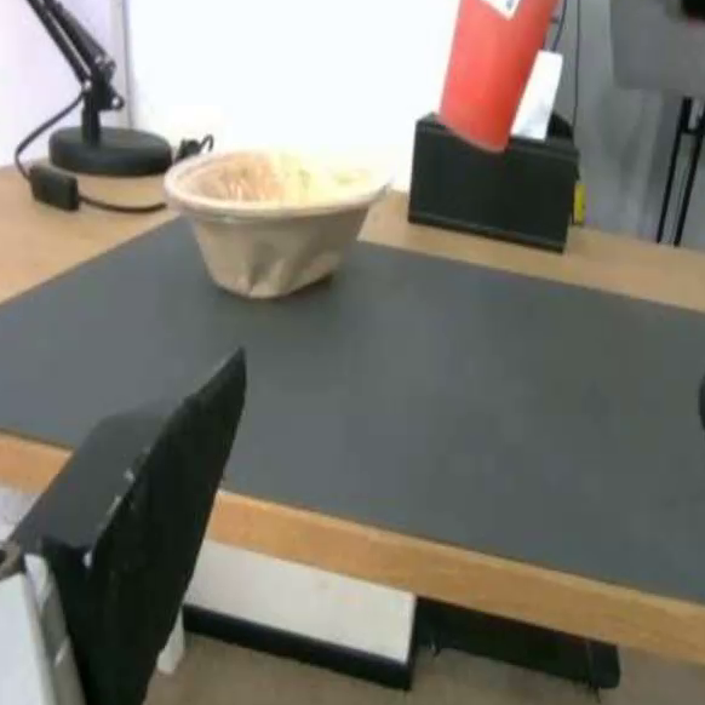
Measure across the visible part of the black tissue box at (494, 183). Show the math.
Actual size ≈ 19.5 cm
Edges: (413, 169), (574, 197)
Size in pixels = √((574 - 413)² + (197 - 169)²) = 163 px
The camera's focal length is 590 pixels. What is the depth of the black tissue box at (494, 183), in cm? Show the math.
Depth = focal length × actual size / size in pixels = 590 × 19.5 / 163 = 70.6 cm
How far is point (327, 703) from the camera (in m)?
1.205
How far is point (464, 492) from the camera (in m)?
0.325
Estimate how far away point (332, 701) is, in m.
1.212
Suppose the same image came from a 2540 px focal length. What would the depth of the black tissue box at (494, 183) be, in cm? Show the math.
Depth = focal length × actual size / size in pixels = 2540 × 19.5 / 163 = 303.9 cm
